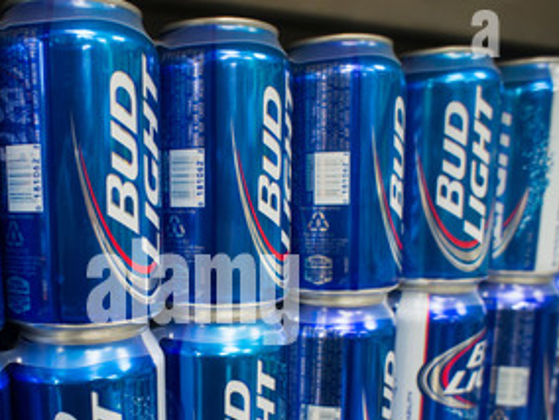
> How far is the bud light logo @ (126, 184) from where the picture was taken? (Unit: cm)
27.5
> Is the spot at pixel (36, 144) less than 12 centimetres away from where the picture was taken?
no
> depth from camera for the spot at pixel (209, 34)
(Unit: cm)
30.0
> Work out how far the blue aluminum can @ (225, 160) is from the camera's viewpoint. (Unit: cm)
30.5
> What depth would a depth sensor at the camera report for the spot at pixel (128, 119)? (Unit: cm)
27.2
